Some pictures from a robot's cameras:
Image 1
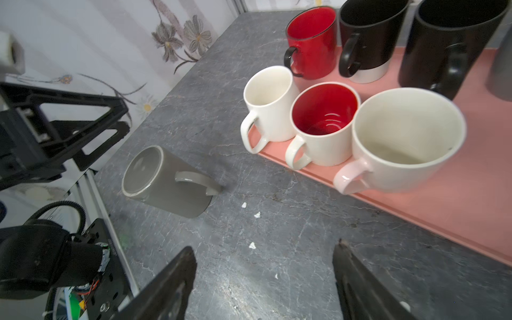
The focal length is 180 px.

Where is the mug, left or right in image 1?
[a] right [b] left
b
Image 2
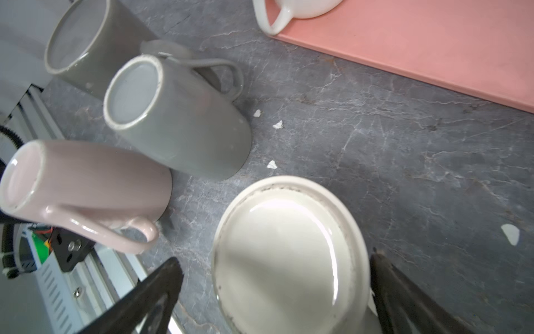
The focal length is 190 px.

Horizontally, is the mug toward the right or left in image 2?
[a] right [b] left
b
